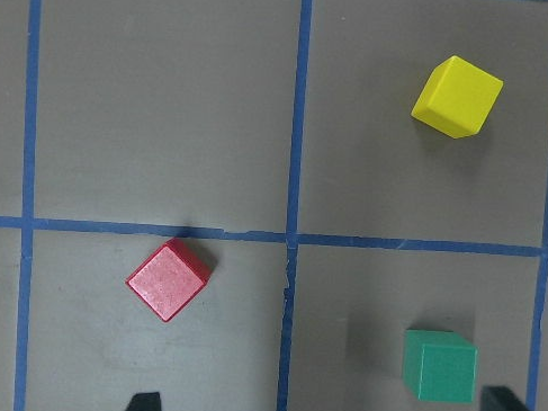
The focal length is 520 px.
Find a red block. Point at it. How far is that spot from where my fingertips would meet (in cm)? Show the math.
Where the fingertips would meet: pixel (316, 401), depth ≈ 16.0 cm
Red block: pixel (170, 280), depth ≈ 43.0 cm
Ahead = object depth - fingertip depth = 43.0 - 16.0 = 27.0 cm
Right of the fingertips ≈ -10.0 cm
Down from the fingertips ≈ -0.2 cm
Total distance = √(ahead² + right² + down²) = √(27.0² + (-10.0)² + (-0.2)²) = 28.8 cm
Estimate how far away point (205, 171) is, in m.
0.48
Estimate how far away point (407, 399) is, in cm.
49.7
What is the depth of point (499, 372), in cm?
50.0
